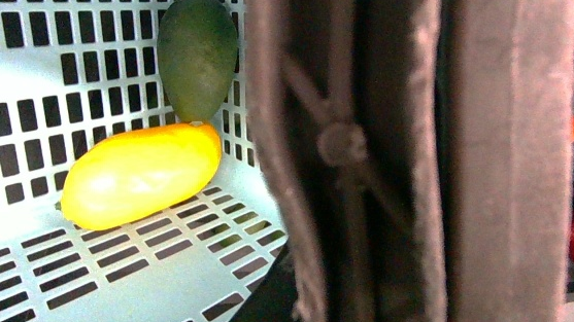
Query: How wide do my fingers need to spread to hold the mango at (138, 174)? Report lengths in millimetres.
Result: It measures about 59mm.
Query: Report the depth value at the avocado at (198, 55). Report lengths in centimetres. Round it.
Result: Roughly 26cm from the viewpoint.
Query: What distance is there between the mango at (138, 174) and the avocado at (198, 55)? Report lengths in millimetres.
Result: I get 86mm.
